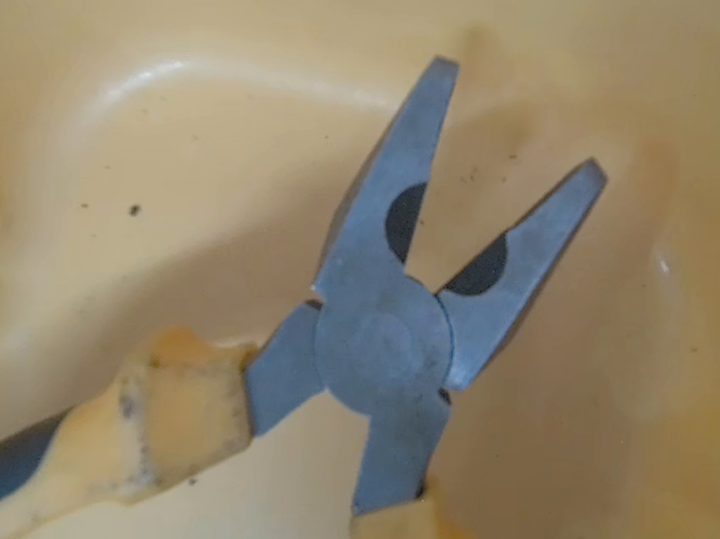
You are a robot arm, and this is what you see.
larger camera distance the pliers at <381, 337> or point <144, 221>: point <144, 221>
point <225, 88> depth (from camera): 11.7cm
3D dist point <501, 339> to the pliers at <381, 337>: 2.2cm
point <225, 196> observed depth: 11.4cm
